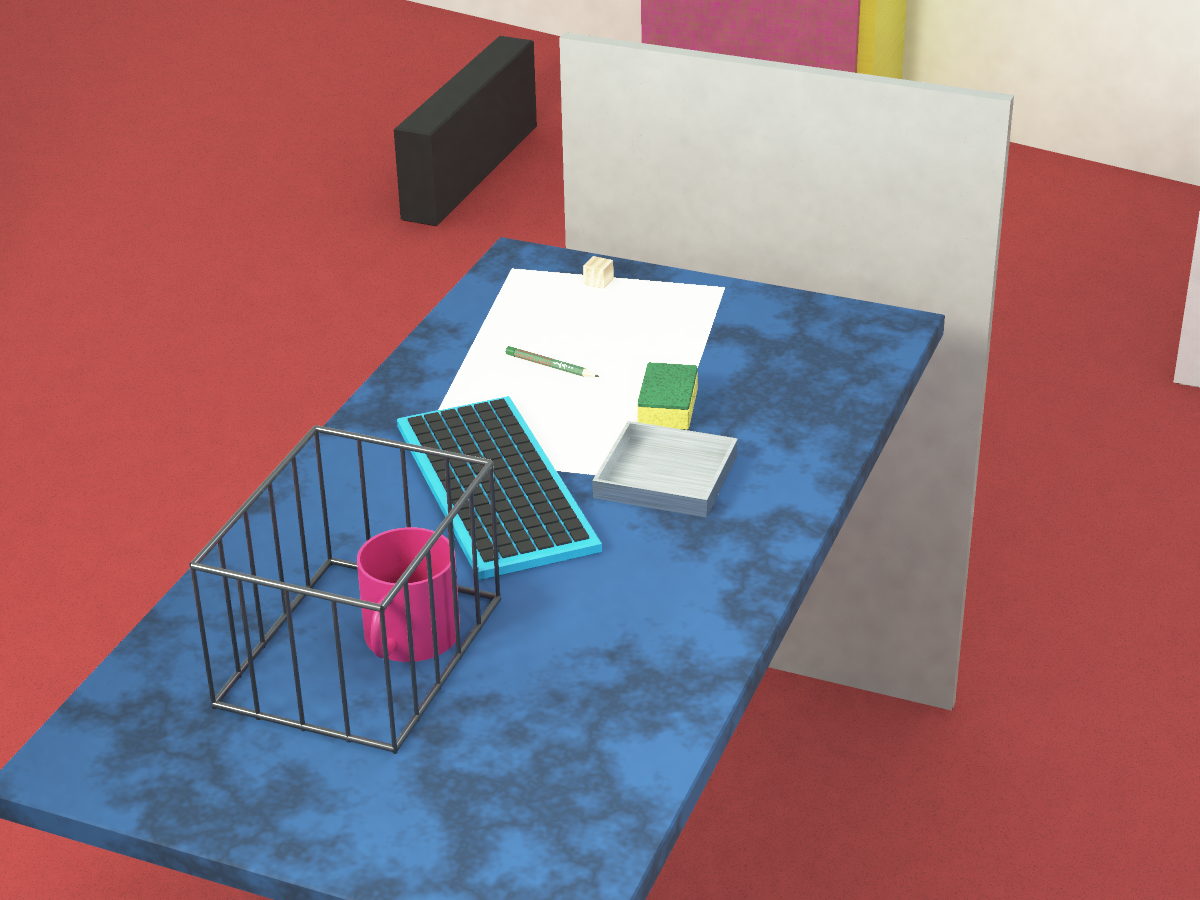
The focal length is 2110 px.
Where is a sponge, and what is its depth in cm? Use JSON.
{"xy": [668, 395], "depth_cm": 231.3}
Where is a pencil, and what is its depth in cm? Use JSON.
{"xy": [549, 362], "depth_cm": 242.4}
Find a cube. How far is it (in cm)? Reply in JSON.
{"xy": [598, 272], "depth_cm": 257.2}
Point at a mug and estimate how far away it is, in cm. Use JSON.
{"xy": [386, 569], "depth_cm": 202.9}
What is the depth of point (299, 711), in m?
1.895
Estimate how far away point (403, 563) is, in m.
2.033
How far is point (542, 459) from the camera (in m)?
2.245
